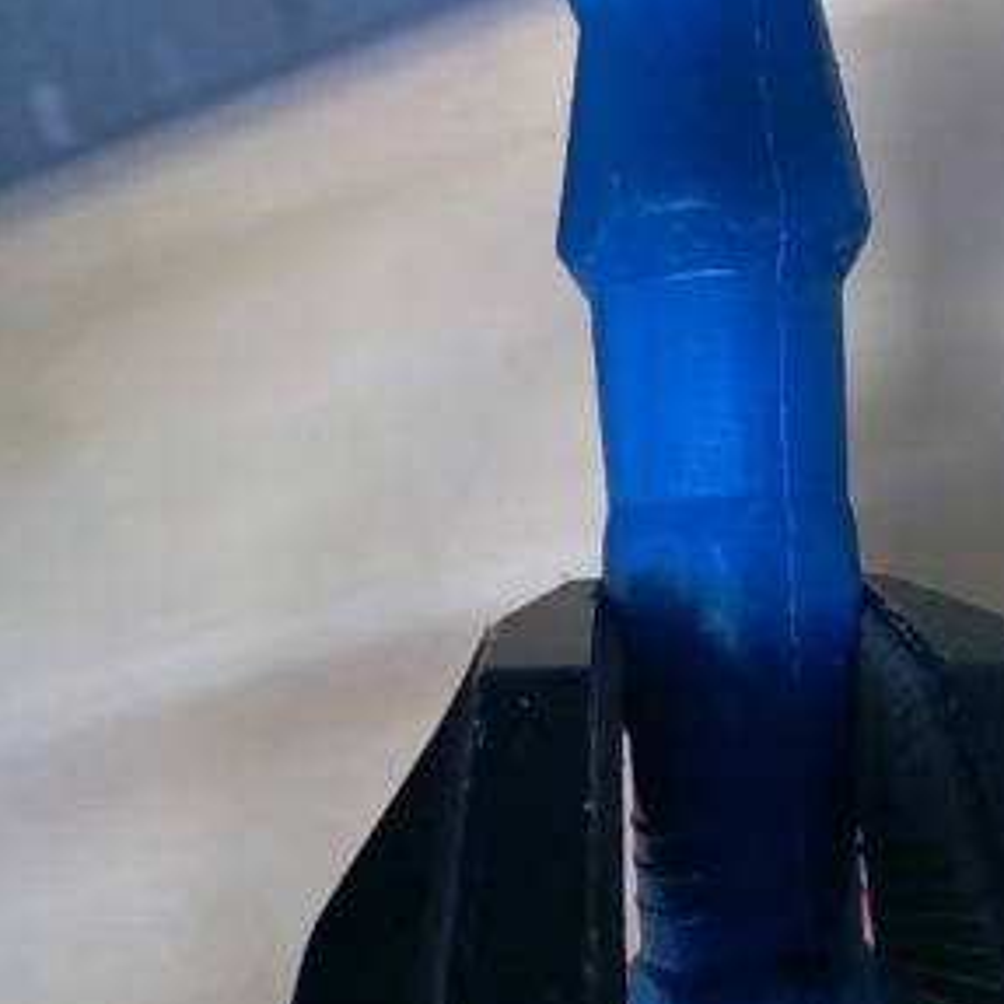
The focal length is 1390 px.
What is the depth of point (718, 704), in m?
0.091
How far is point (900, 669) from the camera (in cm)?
8.3
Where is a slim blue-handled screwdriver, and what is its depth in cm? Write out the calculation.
Location: (715, 390)
Edge pixels: (601, 581), (857, 576)
Size in pixels = √((857 - 601)² + (581 - 576)²) = 256 px
Real size ≈ 1.7 cm
Distance = focal length × real size / size in pixels = 1390 × 1.7 / 256 = 9.2 cm
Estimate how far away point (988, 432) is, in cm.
16.5
